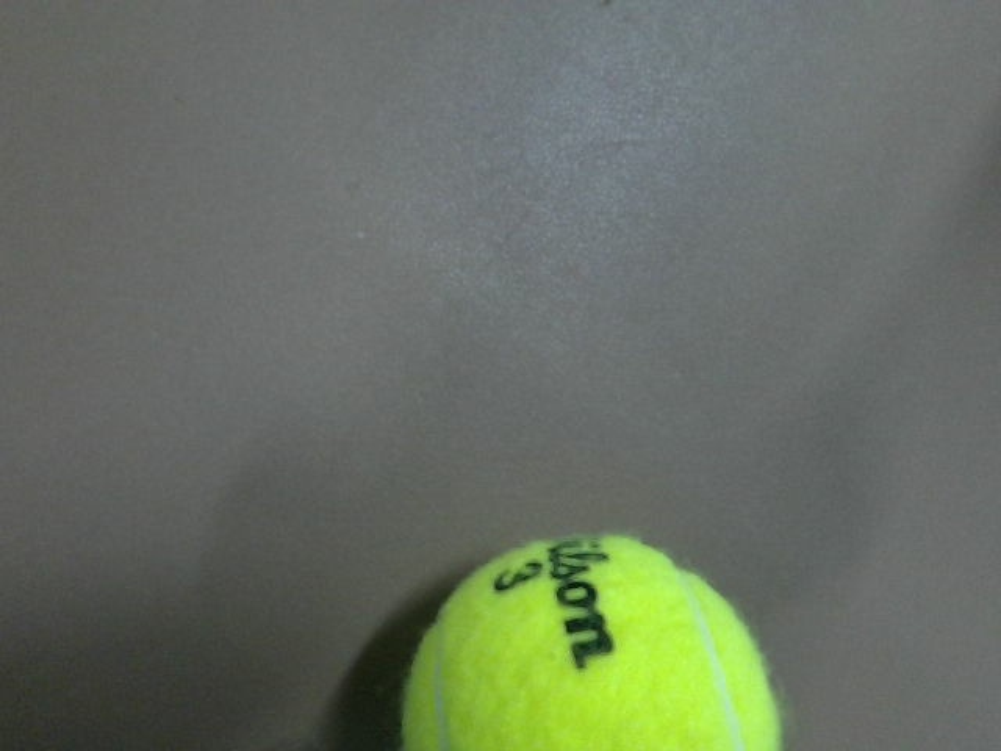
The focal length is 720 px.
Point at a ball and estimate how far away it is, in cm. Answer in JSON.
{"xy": [579, 642], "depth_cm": 11.7}
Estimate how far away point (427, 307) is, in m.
0.168
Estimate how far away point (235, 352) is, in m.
0.159
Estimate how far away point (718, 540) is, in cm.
18.3
